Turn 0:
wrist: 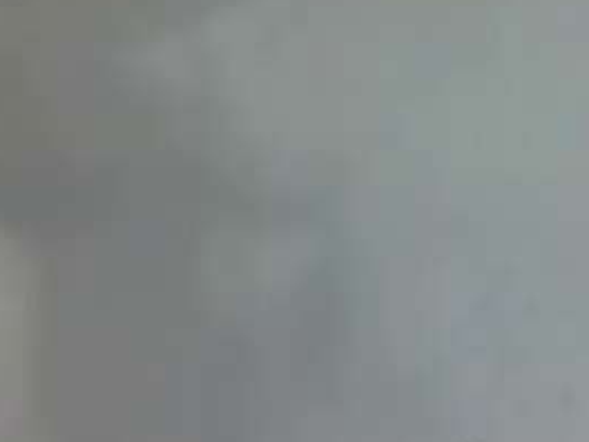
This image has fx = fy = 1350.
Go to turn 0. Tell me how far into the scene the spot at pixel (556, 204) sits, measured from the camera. 42.0 cm
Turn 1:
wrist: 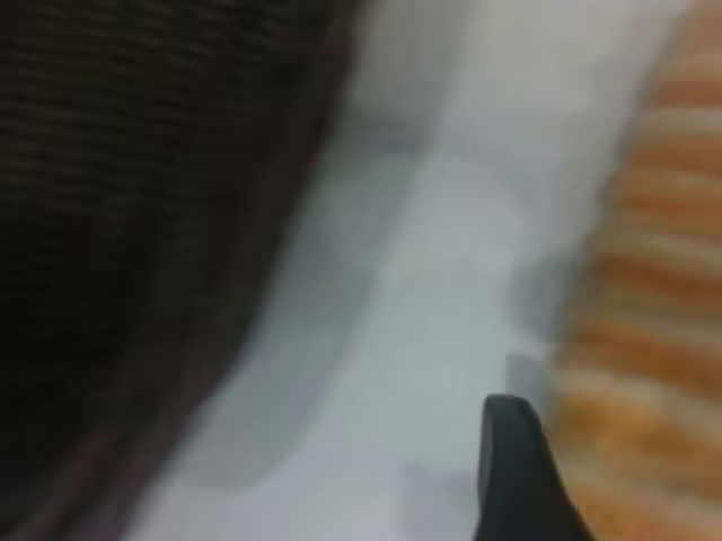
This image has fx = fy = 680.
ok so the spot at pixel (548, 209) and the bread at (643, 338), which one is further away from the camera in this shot the spot at pixel (548, 209)
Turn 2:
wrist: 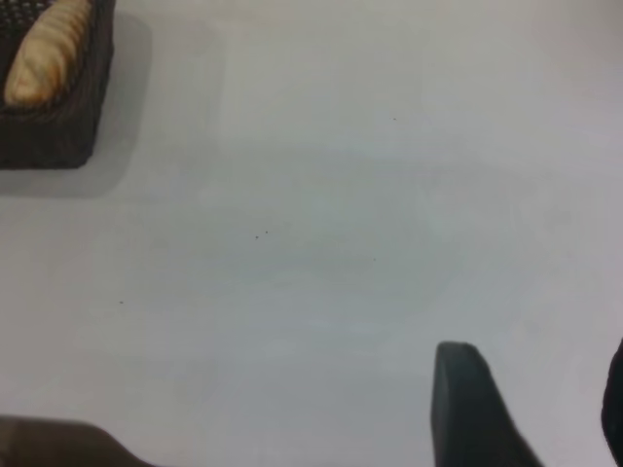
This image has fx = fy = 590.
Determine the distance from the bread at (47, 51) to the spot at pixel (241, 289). 20.9 cm
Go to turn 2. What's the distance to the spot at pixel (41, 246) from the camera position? 46.2 cm
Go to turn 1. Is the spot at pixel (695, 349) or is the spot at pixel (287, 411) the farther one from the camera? the spot at pixel (287, 411)
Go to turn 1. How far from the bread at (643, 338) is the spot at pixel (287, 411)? 11.2 cm
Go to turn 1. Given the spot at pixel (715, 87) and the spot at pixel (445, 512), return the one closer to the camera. the spot at pixel (715, 87)
